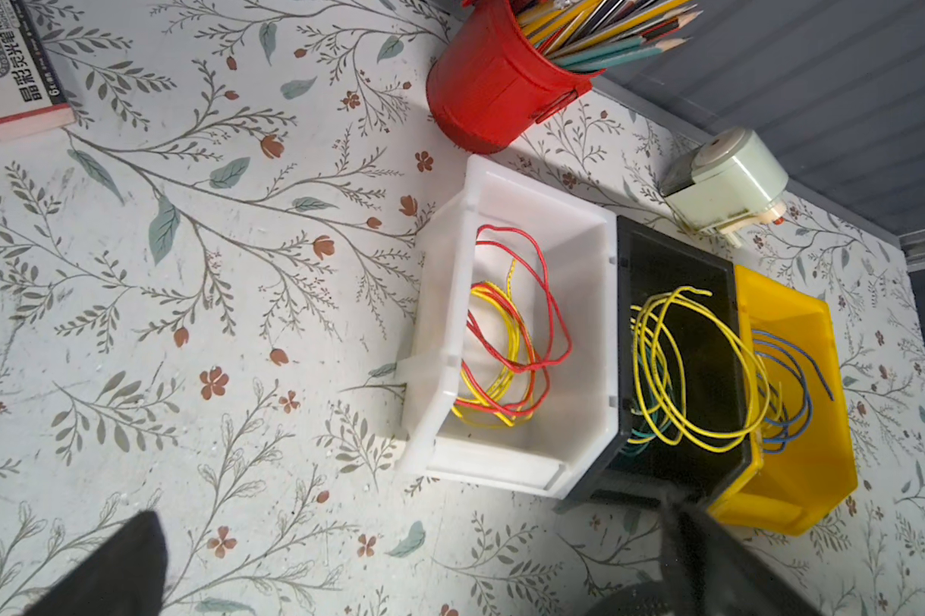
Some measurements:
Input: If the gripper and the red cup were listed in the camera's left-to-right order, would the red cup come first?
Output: No.
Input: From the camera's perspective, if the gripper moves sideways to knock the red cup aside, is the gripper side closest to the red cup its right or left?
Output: Right.
